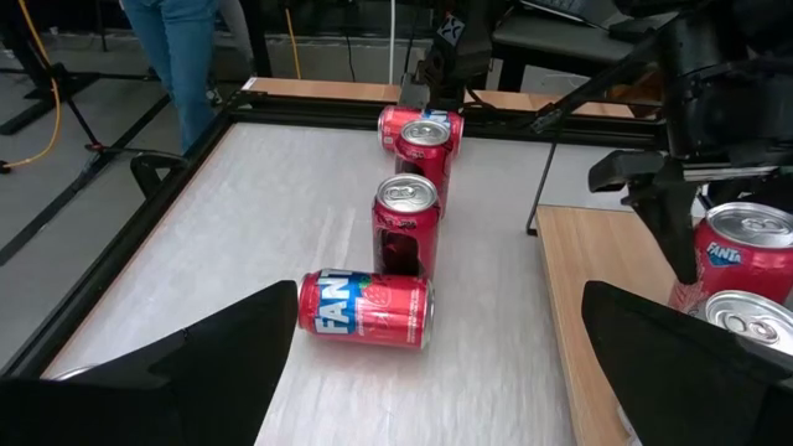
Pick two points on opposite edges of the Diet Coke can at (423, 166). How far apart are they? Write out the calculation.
Real span ≈ 6.1 cm
Opposite edges: (395, 165), (450, 168)
Span in pixels = √((450 − 395)² + (168 − 165)²) = 55 px
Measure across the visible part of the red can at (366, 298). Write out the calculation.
Real span ≈ 6.2 cm
Opposite edges: (361, 342), (369, 273)
Span in pixels = √((369 − 361)² + (342 − 273)²) = 69 px
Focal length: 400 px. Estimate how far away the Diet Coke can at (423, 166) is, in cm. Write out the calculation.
Distance from the camera = focal length × real span ÷ span in pixels = 400 × 6.1 ÷ 55 = 44.4 cm
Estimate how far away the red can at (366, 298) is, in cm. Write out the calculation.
Distance from the camera = focal length × real span ÷ span in pixels = 400 × 6.2 ÷ 69 = 35.9 cm
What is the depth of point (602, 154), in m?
0.63
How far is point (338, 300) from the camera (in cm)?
35.1
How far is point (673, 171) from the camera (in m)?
0.29
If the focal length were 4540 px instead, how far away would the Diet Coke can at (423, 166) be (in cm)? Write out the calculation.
Distance from the camera = focal length × real span ÷ span in pixels = 4540 × 6.1 ÷ 55 = 503.5 cm
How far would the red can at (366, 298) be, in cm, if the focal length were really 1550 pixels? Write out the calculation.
Distance from the camera = focal length × real span ÷ span in pixels = 1550 × 6.2 ÷ 69 = 139.3 cm
